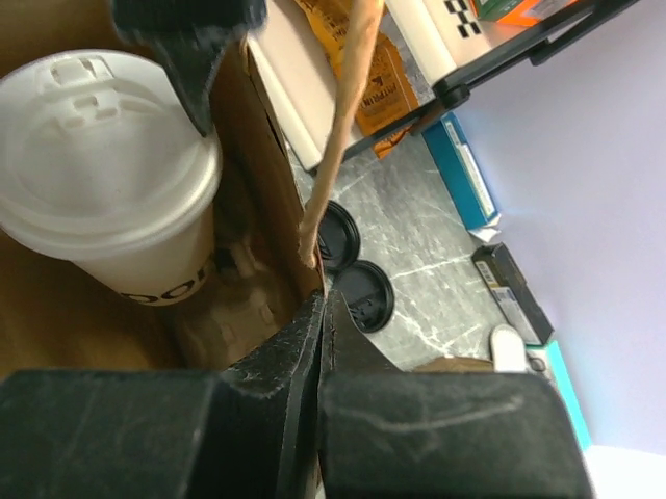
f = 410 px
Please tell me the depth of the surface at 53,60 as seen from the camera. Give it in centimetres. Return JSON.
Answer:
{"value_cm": 15.6}
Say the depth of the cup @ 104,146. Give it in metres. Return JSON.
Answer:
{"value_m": 0.149}
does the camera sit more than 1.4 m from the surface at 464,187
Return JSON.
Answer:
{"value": false}
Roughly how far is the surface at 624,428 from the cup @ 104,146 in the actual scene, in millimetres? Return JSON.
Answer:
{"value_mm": 809}
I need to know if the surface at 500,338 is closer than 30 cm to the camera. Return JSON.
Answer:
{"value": false}
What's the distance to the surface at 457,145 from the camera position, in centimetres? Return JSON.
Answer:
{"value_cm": 65.1}
